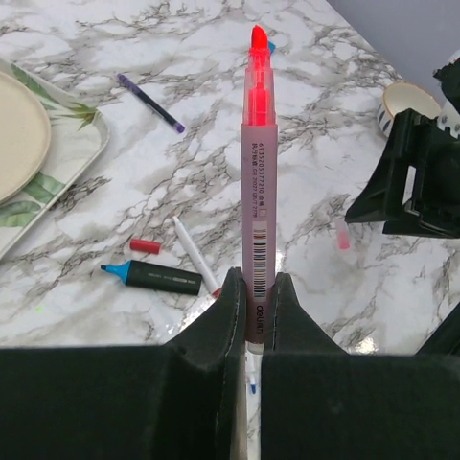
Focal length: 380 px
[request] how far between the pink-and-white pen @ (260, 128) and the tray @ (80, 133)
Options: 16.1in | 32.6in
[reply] 16.1in
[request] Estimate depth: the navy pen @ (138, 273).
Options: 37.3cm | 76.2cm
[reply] 37.3cm
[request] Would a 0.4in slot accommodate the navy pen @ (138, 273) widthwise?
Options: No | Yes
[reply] No
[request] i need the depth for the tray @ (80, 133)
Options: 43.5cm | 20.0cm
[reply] 43.5cm
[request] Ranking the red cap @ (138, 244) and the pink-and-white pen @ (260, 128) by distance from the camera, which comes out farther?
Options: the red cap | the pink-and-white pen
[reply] the red cap
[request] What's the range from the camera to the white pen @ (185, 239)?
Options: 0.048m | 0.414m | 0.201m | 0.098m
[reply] 0.414m
